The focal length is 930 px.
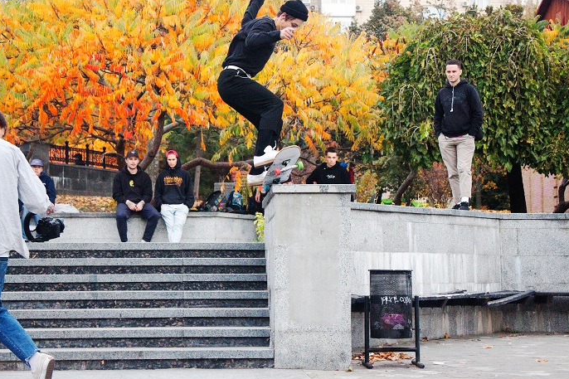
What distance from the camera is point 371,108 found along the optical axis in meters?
21.2

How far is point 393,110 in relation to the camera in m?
19.5

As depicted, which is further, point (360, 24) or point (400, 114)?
point (360, 24)

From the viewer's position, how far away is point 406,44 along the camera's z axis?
810 inches

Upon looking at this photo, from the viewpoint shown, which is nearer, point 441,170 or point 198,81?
point 198,81

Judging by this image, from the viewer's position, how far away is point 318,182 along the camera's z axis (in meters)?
12.9

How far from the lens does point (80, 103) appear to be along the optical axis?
1833cm

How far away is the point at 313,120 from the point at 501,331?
22.1 feet

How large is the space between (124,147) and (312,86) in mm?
5354

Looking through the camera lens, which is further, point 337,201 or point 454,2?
point 454,2

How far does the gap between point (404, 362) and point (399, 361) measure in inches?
2.6

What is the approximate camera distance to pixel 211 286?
34.0ft

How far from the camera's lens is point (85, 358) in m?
8.98

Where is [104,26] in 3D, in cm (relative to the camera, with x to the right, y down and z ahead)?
(-345, -311, 1763)

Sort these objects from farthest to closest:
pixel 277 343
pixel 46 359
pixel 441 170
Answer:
pixel 441 170, pixel 277 343, pixel 46 359

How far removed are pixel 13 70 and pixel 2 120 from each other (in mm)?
11976

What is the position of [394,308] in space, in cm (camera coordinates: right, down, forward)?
(111, 120, 941)

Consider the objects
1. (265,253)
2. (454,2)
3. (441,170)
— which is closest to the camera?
(265,253)

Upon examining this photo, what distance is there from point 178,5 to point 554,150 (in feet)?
27.0

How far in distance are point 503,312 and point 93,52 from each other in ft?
29.0

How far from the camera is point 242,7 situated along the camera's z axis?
19.3 meters

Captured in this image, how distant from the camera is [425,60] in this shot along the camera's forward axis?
748 inches

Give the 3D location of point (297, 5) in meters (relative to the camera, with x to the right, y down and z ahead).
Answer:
(0.13, -1.80, 9.05)
